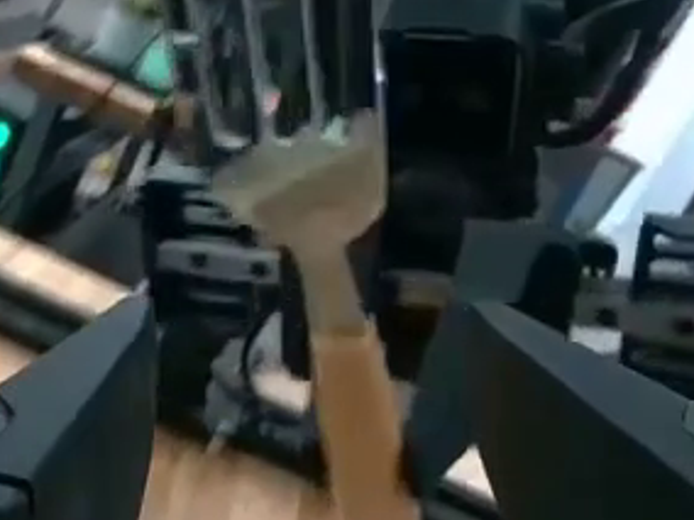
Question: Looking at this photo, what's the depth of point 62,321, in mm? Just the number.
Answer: 711

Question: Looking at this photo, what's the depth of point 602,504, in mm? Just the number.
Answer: 78

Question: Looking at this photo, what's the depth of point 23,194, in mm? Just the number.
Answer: 2109

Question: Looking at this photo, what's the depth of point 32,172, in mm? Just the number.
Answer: 2089

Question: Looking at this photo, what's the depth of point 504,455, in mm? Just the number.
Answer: 98

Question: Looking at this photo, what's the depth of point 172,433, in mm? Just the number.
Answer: 671

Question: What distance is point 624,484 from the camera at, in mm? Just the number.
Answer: 74

